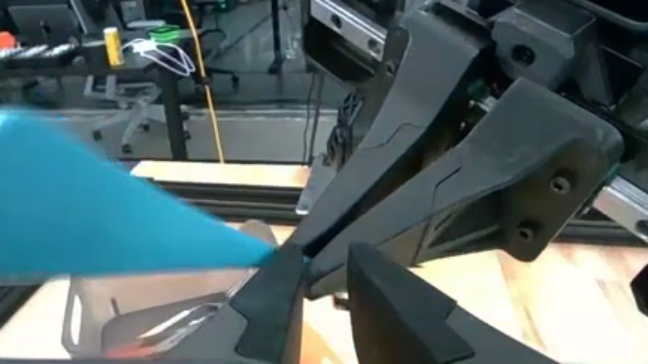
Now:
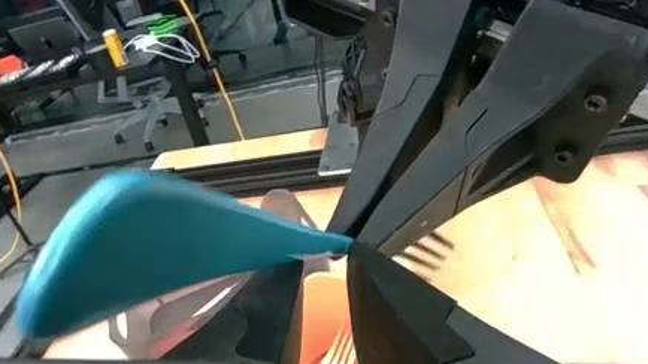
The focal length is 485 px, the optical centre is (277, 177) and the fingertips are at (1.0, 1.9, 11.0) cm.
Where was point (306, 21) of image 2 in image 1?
[321, 62]
